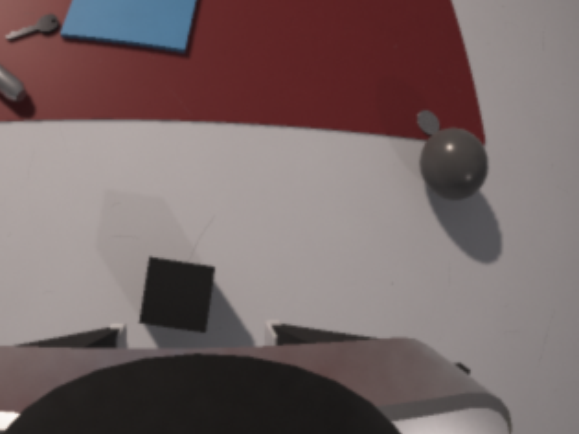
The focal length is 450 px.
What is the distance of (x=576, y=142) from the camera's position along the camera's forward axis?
44.4 cm

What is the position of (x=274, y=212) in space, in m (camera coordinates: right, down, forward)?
(-0.011, -0.003, 0.326)

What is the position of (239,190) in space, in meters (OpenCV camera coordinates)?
(-0.035, -0.019, 0.323)

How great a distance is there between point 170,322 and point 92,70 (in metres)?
0.201

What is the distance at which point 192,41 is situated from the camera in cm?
33.7

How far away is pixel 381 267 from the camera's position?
1.120ft

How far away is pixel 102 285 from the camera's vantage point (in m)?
0.282

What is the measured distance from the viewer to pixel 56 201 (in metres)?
0.284

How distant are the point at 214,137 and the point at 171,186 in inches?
1.94

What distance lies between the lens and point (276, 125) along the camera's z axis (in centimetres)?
34.1

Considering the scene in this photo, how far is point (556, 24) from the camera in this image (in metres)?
0.486

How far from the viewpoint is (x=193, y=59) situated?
0.334 m

